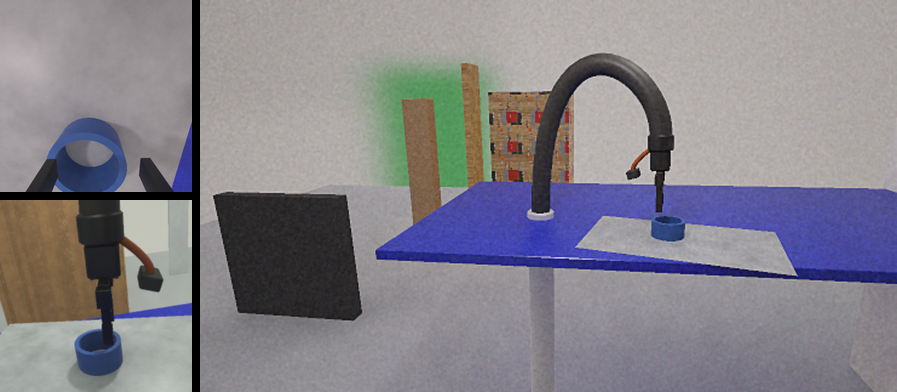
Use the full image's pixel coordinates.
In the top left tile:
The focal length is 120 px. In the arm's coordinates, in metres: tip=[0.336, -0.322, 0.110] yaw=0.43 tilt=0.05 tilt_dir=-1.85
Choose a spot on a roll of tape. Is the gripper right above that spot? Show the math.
Roll of tape: pixel (88, 176)
Going straight down, the gripper lands at: (99, 130)
Error right in the image ~ -0.015 m
Error up in the image ~ -0.065 m
Image right, in the arm's axes = (cos(yaw), sin(yaw)) = (cos(0.43), sin(0.43)) = (0.909, 0.417)
Image up, in the arm's axes = (-sin(yaw), cos(yaw)) = (-0.417, 0.909)
Move = error right * image right + error up * image up = -0.015 * (0.909, 0.417) + (-0.065) * (-0.417, 0.909) = (0.013, -0.065) m
New position = tip + move = (0.336, -0.322) + (0.013, -0.065) = (0.349, -0.387) m
Distance to move = sqrt(0.013**2 + (-0.065)**2) = 0.066 m
Lined up (within 0.02 m)? 0.066 >= 0.02, so no
